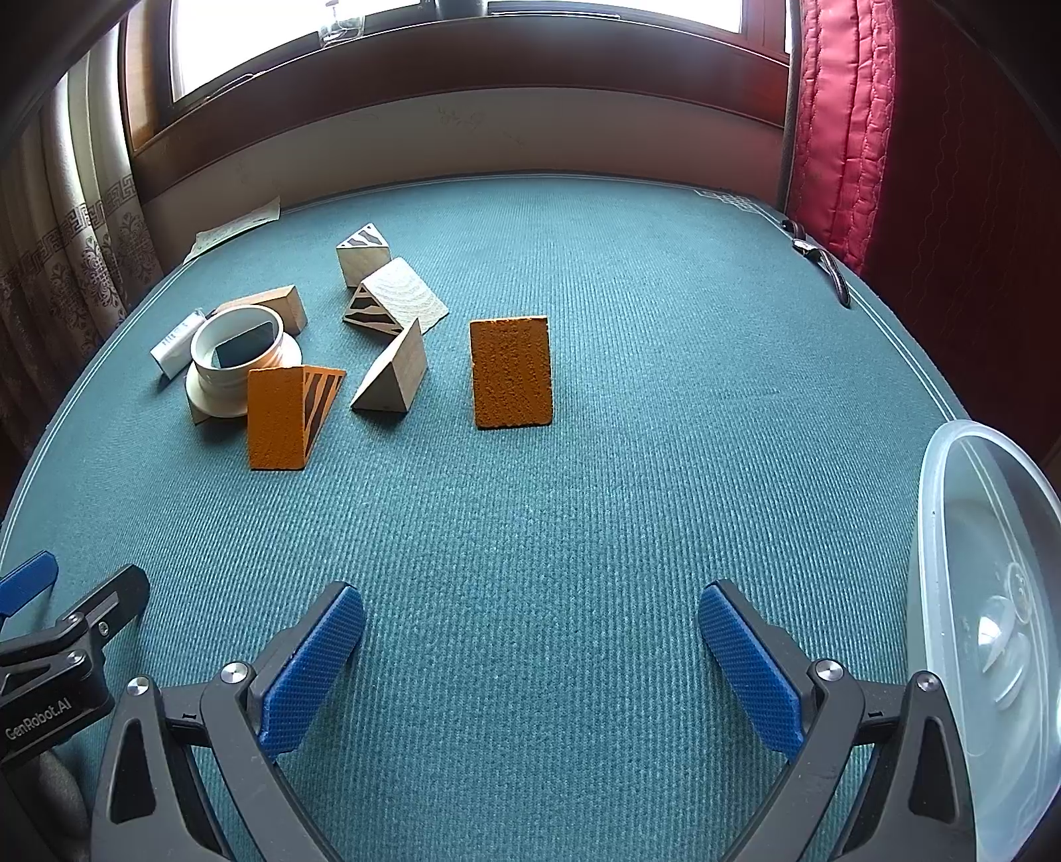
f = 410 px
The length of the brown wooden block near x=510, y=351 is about 41 millimetres.
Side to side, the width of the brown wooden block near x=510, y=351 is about 29 millimetres.
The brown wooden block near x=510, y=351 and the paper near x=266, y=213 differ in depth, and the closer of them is the brown wooden block.
